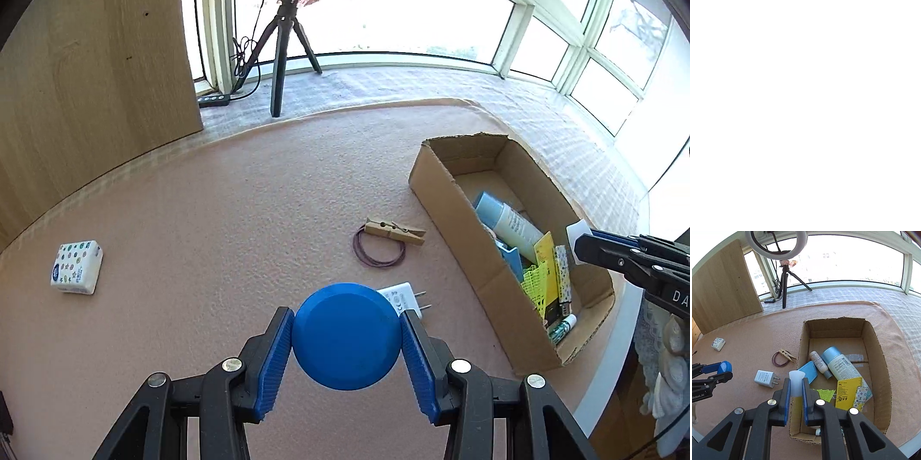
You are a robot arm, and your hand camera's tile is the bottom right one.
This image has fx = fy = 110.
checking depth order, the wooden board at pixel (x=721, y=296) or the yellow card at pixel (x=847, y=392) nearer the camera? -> The yellow card, it seems.
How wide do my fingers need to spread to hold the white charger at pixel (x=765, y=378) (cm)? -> 3.7 centimetres
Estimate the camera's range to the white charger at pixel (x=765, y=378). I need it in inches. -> 9.8 inches from the camera.
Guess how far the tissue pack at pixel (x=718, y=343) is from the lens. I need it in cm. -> About 38.8 centimetres.
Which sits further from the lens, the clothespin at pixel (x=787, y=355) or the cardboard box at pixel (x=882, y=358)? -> The clothespin.
